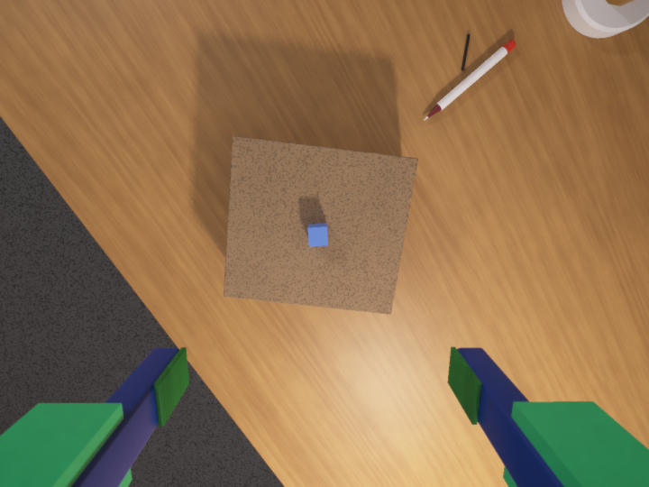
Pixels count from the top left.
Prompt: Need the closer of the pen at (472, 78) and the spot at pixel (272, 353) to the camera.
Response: pen at (472, 78)

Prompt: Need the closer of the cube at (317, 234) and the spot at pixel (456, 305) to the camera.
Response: cube at (317, 234)

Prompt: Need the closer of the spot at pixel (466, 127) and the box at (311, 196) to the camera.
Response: box at (311, 196)

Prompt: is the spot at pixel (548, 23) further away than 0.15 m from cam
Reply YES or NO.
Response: YES.

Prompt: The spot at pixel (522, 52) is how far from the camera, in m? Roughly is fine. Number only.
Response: 0.37

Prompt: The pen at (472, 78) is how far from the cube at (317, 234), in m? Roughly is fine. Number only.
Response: 0.23

